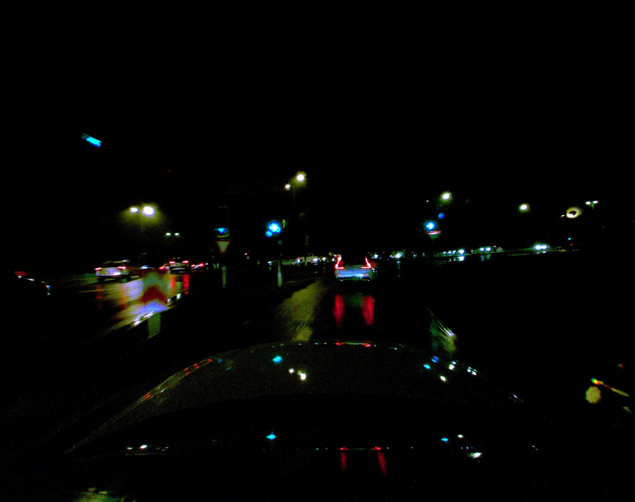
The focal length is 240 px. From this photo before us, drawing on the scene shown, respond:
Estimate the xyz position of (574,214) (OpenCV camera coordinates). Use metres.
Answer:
(21.72, -2.98, 20.45)

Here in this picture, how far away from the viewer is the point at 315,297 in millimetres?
8063

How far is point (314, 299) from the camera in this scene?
25.9ft

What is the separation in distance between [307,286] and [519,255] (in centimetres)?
2219

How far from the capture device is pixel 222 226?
31.2m

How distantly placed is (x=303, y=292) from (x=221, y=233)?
25809mm

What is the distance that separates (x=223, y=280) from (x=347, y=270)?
28.7 ft

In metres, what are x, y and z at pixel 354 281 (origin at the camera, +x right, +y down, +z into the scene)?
(1.36, 1.35, 10.11)

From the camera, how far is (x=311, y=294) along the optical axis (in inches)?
343

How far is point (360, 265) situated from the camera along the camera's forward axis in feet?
32.9

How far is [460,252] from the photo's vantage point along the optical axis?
149 ft

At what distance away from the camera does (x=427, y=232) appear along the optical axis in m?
12.2

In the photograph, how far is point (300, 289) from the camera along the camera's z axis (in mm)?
9844

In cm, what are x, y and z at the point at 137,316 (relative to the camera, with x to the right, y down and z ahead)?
(-485, 174, 624)

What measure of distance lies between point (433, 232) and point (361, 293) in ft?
19.4

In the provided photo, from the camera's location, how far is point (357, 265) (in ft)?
33.0

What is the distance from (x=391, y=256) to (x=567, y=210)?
1971 centimetres
